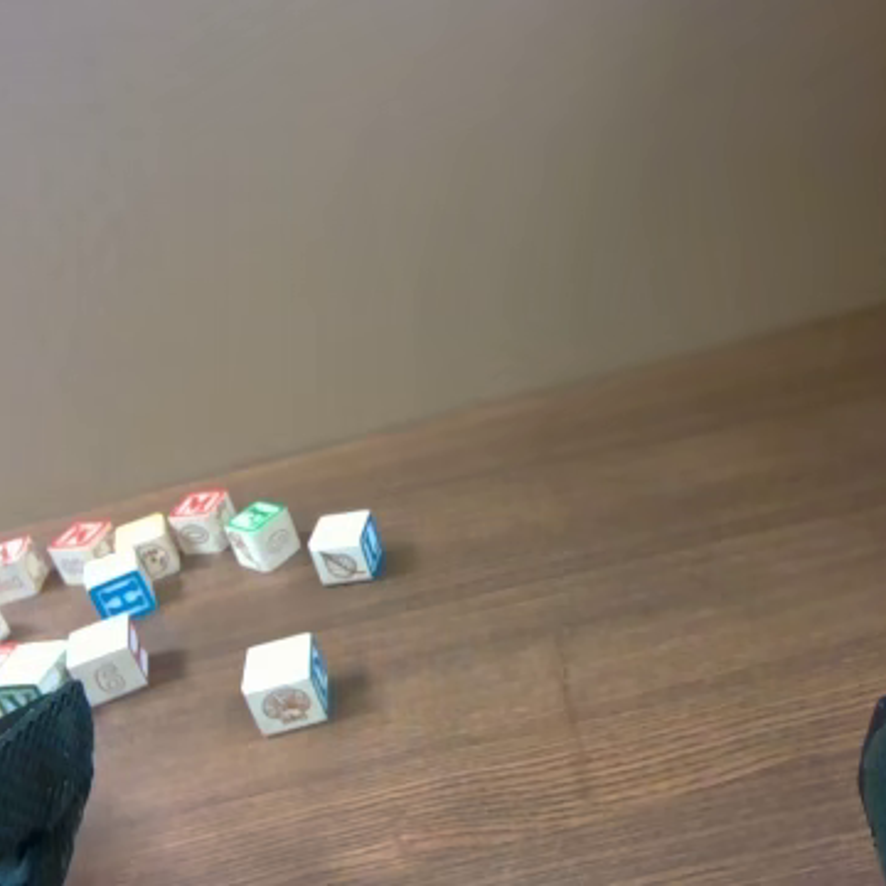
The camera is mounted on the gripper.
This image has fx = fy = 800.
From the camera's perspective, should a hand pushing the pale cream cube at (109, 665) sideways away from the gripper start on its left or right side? right
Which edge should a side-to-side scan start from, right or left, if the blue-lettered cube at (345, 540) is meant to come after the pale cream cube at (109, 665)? left
